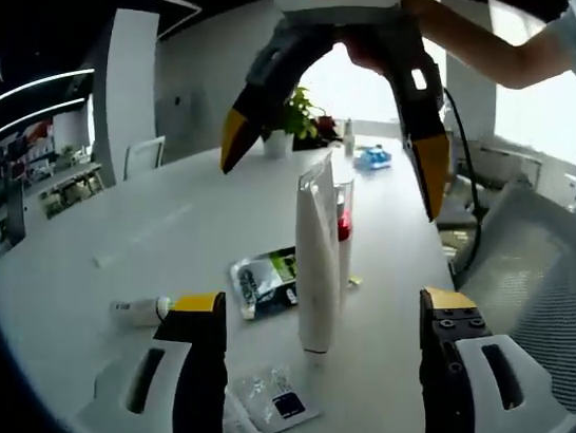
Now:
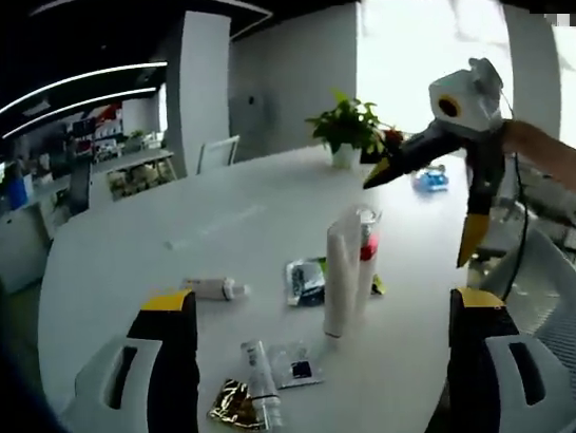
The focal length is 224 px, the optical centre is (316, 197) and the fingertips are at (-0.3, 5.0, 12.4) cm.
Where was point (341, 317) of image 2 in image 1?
[326, 323]
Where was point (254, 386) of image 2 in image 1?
out of view
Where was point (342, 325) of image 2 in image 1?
[328, 335]
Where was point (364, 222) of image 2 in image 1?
[336, 185]
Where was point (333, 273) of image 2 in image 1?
[311, 257]
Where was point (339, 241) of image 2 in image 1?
[315, 204]
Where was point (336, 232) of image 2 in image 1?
[310, 192]
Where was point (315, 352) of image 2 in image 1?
[298, 377]
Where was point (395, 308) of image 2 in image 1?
[375, 304]
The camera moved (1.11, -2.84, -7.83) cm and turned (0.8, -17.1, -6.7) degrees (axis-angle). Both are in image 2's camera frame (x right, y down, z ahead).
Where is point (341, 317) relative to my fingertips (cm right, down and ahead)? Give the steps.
In image 1: (326, 323)
Lens distortion: too large to triangulate
Depth by eye ≈ 21.3 cm
Right of the camera ≈ 2.6 cm
Down from the camera ≈ 12.7 cm
Offset = (right, down, depth) − fingertips = (2.6, 12.7, 21.3) − (-0.3, 5.0, 12.4) = (2.9, 7.7, 8.9) cm
Is that point where the fingertips would close? no
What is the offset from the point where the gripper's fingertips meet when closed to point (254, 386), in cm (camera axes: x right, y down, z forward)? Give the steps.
In image 1: out of view, so can't triangulate
Depth by eye ≈ 16.4 cm
Right of the camera ≈ -6.4 cm
Down from the camera ≈ 19.5 cm
Offset = (right, down, depth) − fingertips = (-6.4, 19.5, 16.4) − (-0.3, 5.0, 12.4) = (-6.1, 14.5, 4.0) cm
Is that point where the fingertips would close? no
